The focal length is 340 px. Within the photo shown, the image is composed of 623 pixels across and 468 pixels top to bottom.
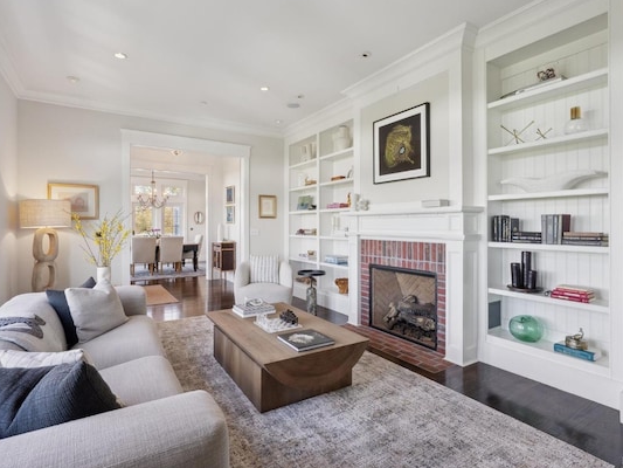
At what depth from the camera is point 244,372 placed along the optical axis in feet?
8.11

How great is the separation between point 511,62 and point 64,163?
530cm

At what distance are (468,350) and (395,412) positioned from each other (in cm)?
122

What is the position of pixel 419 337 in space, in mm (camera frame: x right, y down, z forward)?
(1102, 1071, 3654)

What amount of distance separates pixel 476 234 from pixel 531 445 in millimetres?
1680

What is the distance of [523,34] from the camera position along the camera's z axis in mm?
2915

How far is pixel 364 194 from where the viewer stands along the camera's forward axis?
427cm

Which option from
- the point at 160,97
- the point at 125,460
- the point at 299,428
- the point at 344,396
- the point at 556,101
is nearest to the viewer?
the point at 125,460

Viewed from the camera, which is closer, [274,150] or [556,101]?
[556,101]

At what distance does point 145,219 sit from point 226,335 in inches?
396

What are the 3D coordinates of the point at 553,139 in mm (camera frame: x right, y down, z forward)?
(1841, -723, 2739)

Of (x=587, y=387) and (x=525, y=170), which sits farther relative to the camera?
(x=525, y=170)

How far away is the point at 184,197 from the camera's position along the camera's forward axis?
11283 mm

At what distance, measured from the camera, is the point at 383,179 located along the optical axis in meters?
3.98

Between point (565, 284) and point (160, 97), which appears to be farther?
point (160, 97)

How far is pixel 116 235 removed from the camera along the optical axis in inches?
185

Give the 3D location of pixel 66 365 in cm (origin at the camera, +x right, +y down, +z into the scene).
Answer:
(-84, 45, 112)

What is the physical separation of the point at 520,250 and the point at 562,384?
3.56ft

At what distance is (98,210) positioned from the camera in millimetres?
4610

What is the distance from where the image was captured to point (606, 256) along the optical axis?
275 cm

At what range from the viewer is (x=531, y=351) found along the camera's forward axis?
9.51 ft

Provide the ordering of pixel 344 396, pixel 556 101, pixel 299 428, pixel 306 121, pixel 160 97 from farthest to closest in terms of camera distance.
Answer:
pixel 306 121 > pixel 160 97 > pixel 556 101 > pixel 344 396 > pixel 299 428

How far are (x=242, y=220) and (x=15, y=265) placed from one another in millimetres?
3172
